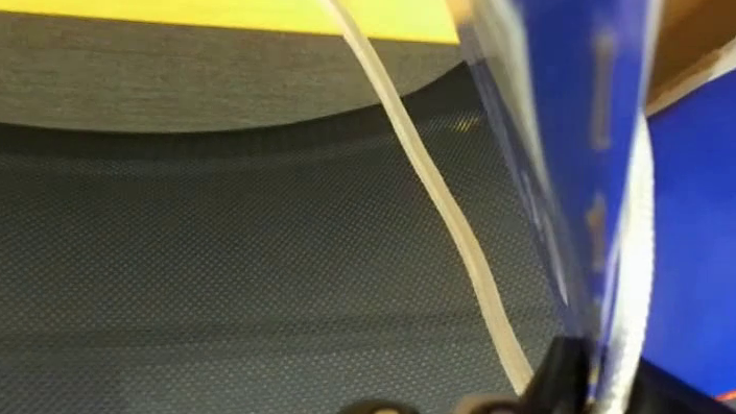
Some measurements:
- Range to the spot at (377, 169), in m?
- roughly 0.46 m
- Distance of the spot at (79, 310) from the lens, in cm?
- roughly 40 cm
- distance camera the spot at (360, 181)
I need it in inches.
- roughly 18 in
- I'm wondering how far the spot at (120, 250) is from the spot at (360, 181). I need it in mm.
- roughly 137 mm
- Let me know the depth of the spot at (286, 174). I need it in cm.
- roughly 47 cm
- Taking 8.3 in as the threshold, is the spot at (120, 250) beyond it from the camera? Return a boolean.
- true
